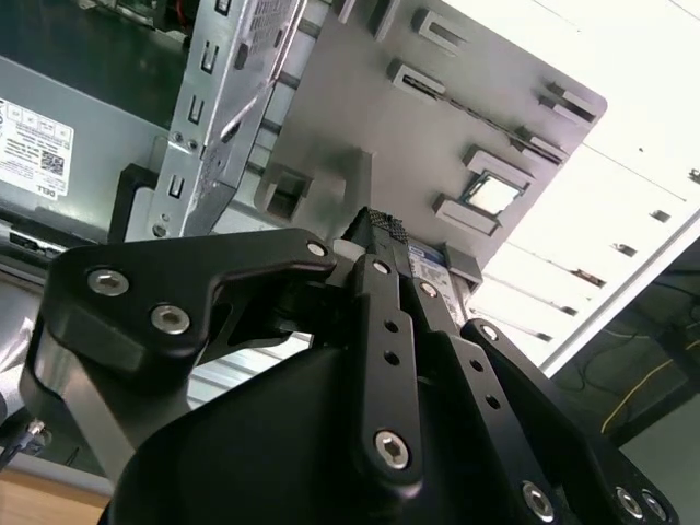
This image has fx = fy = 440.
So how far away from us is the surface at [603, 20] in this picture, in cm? 30 centimeters
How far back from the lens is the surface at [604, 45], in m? 0.31 meters
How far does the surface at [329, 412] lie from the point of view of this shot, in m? 0.07 meters
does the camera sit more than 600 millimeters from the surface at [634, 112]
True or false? false
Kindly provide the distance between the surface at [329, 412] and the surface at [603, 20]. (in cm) 35 centimeters
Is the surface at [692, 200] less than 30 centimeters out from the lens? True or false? false
